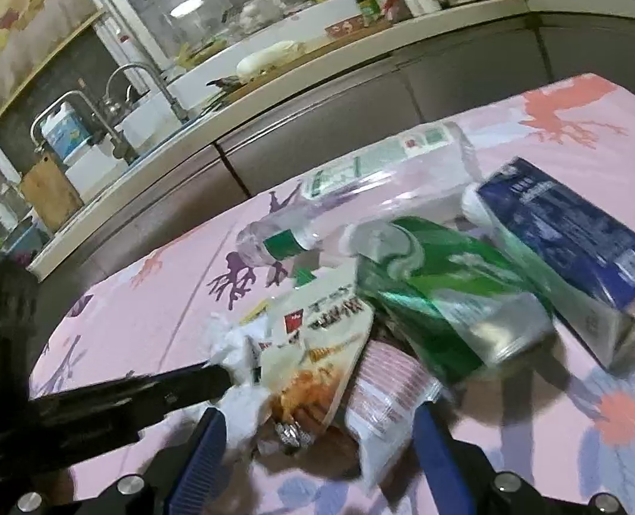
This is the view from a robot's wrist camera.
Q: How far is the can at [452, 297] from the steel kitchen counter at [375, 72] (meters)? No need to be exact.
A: 0.63 meters.
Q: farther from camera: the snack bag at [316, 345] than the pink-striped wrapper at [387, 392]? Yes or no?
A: Yes.
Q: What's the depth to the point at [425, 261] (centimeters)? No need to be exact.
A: 16 centimeters.
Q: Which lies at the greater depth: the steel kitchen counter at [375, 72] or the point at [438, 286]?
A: The steel kitchen counter at [375, 72].
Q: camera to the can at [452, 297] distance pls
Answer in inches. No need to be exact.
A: 5 inches.
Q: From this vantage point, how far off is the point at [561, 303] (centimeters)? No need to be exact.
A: 15 centimeters.
